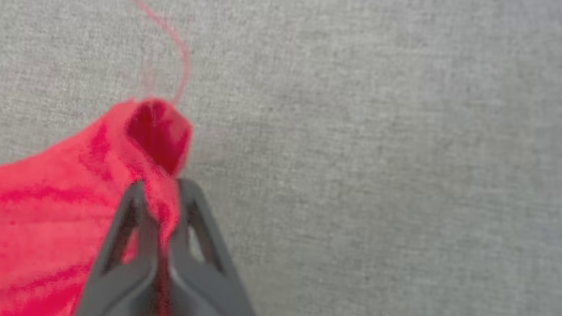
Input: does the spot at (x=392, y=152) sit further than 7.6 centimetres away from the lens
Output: Yep.
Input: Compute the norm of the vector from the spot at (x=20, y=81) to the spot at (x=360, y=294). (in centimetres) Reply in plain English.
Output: They're about 14.2 centimetres apart.
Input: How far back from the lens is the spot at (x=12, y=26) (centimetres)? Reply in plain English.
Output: 19.2 centimetres or so.
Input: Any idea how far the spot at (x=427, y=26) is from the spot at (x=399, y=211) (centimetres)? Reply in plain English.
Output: ~6.8 centimetres
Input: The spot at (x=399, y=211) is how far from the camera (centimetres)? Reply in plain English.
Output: Close to 17.6 centimetres.
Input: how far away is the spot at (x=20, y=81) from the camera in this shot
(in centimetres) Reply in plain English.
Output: 18.4 centimetres or so.
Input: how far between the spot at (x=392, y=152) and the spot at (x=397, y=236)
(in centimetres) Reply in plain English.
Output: Just about 2.7 centimetres.
